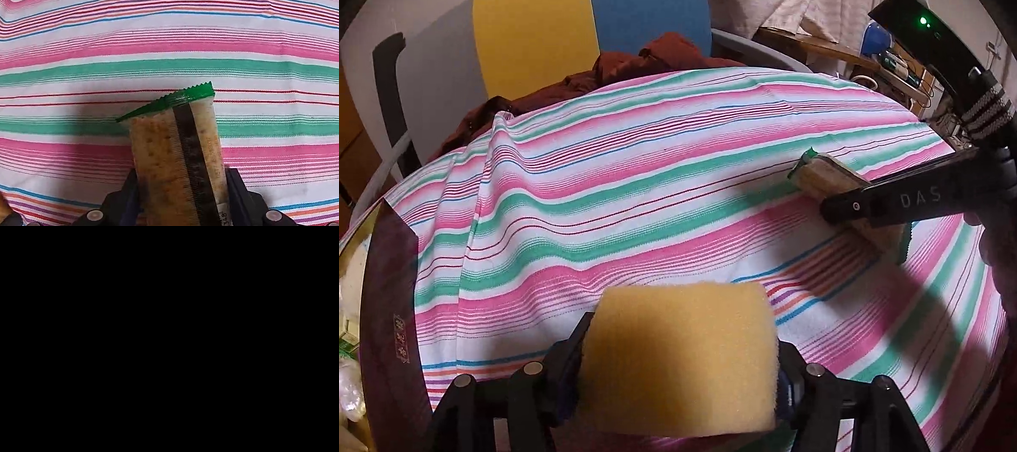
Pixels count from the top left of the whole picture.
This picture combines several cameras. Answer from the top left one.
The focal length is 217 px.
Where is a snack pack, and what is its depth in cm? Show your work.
Location: (184, 177)
Edges: (141, 193), (225, 173)
Apparent span = √((225 − 141)² + (193 − 173)²) = 86 px
True span ≈ 4.3 cm
Distance = focal length × true span / apparent span = 217 × 4.3 / 86 = 10.8 cm
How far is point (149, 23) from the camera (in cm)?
15.9
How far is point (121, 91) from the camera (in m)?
0.142
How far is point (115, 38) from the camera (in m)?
0.156
